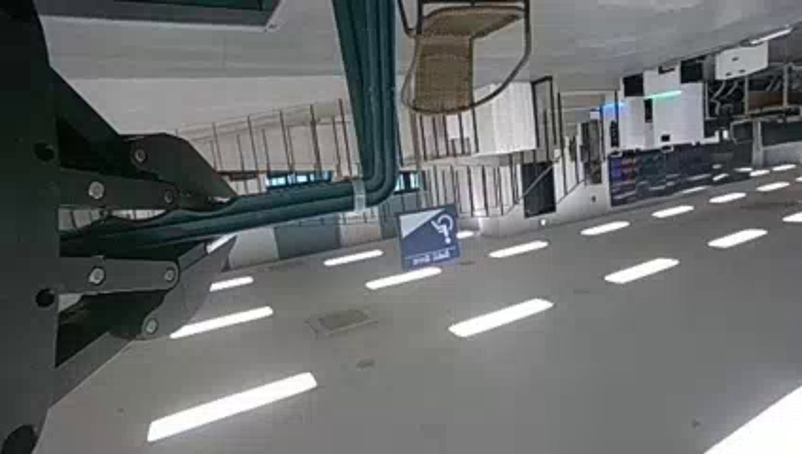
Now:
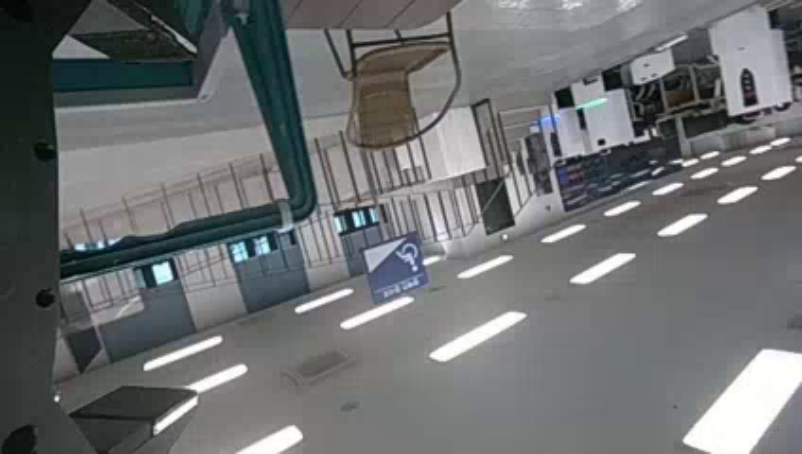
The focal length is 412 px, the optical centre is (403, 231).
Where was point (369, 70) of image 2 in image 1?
[434, 30]
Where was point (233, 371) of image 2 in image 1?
[259, 312]
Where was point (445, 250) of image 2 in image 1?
[480, 227]
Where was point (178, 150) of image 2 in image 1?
[232, 90]
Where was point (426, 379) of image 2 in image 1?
[441, 351]
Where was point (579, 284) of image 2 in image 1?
[613, 283]
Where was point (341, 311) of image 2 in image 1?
[369, 271]
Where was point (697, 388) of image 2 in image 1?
[722, 409]
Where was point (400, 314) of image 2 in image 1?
[425, 284]
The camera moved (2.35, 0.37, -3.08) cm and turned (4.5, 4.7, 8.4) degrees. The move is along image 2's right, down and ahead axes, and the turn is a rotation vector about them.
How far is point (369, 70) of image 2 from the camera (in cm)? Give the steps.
Same point in image 1: (434, 30)
Lens distortion: small
Corrected for the turn = (434, 30) rotated by (-4.5, -4.7, -8.4) degrees = (373, 69)
Disparity in x = 373 - 369 = 4 px, too small to triangulate
Estimated depth ≈ 189.4 cm
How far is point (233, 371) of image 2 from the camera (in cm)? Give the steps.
Same point in image 1: (259, 312)
Lens distortion: small
Corrected for the turn = (259, 312) rotated by (-4.5, -4.7, -8.4) degrees = (233, 373)
Disparity in y = 373 - 371 = 2 px, too small to triangulate
Estimated depth ≈ 525.6 cm
